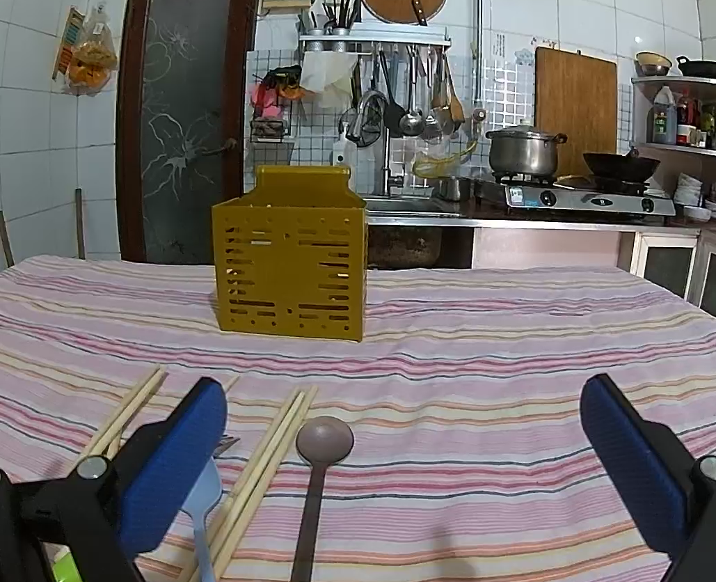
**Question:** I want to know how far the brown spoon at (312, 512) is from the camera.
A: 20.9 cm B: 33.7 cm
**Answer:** A: 20.9 cm

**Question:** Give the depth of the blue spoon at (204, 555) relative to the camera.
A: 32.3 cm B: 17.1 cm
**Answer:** B: 17.1 cm

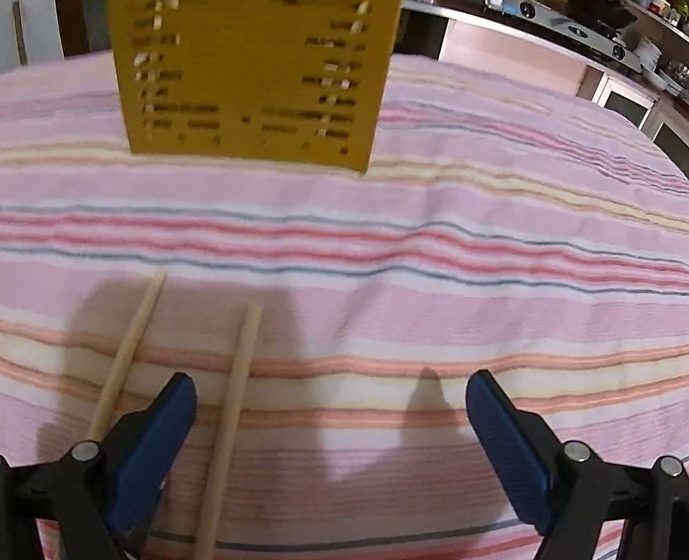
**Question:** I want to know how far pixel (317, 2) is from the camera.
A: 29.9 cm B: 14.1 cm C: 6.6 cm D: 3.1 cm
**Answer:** B: 14.1 cm

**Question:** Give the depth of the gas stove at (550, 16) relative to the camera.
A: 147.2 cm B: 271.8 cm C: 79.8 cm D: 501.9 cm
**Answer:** C: 79.8 cm

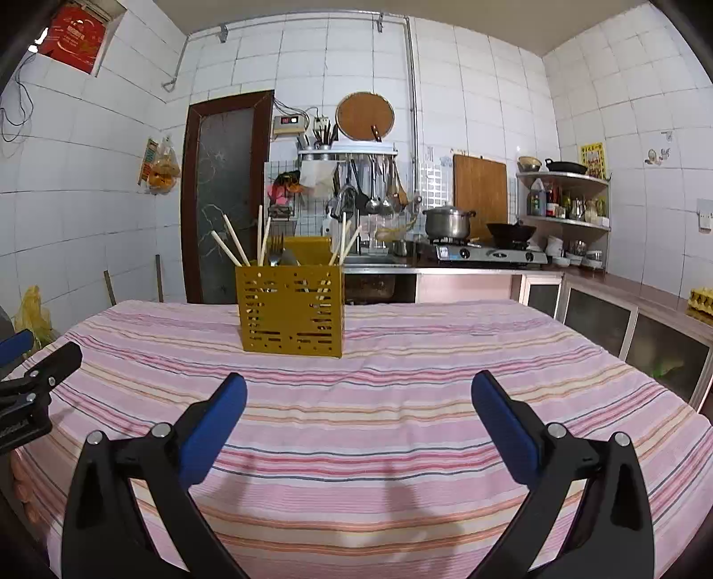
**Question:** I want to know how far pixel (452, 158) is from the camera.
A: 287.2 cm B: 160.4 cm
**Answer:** B: 160.4 cm

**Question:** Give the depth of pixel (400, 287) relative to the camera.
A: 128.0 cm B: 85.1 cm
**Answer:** A: 128.0 cm

